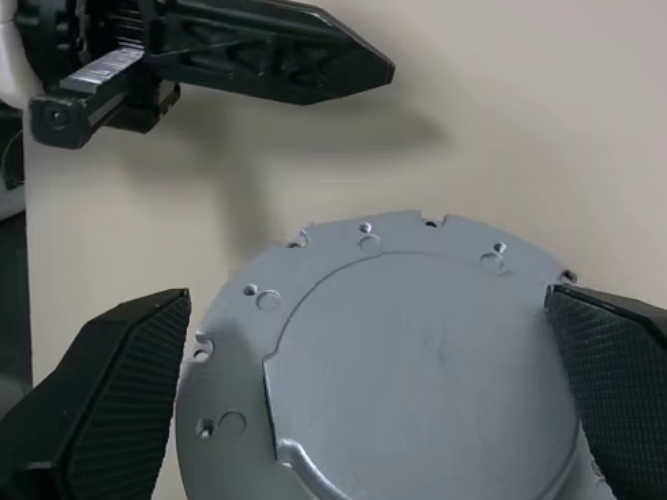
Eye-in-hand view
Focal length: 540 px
Prompt: If you stretched a string from the spot at pixel (236, 23) straight to the spot at pixel (206, 75), how long would it be?
Response: approximately 2.0 centimetres

Prompt: Guess how far the lid located at (404, 405) is from the lens.
Response: approximately 8.8 centimetres

Prompt: The spot at pixel (306, 387) is how far from the camera?
Response: approximately 9.0 centimetres

Prompt: Which is closer to where the photo was taken from, the spot at pixel (236, 23) or the spot at pixel (337, 491)?
Response: the spot at pixel (337, 491)

Prompt: Any idea how far the lid located at (404, 405) is from the spot at pixel (493, 373)?
Response: approximately 1.7 centimetres

Prompt: Depth estimate for the spot at pixel (68, 368), please.
Response: approximately 6.6 centimetres

Prompt: Compute the depth of the spot at pixel (493, 373) in camera coordinates.
Response: approximately 9.3 centimetres

Prompt: What's the camera's distance to the spot at pixel (206, 75)?
Response: approximately 16.7 centimetres

